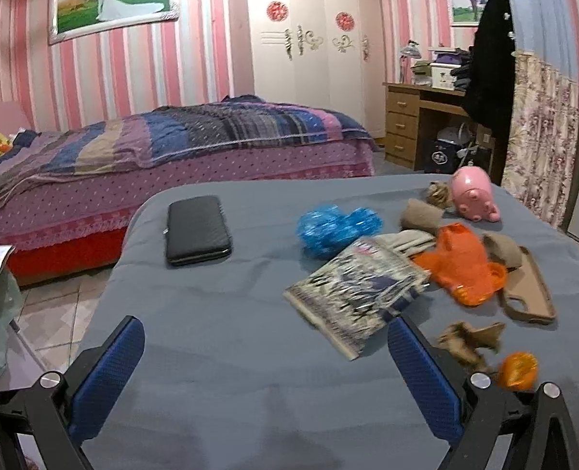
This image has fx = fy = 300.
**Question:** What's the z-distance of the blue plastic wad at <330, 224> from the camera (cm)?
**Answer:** 32.8 cm.

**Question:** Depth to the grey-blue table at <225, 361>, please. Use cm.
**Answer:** 21.4 cm.

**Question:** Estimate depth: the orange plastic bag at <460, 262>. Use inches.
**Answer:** 11.6 in.

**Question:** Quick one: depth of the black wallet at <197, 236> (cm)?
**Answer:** 35.4 cm.

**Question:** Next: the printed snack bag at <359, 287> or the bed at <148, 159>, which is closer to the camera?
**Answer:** The printed snack bag.

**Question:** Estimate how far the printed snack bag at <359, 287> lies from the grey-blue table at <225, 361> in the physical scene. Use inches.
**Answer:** 5.2 in.

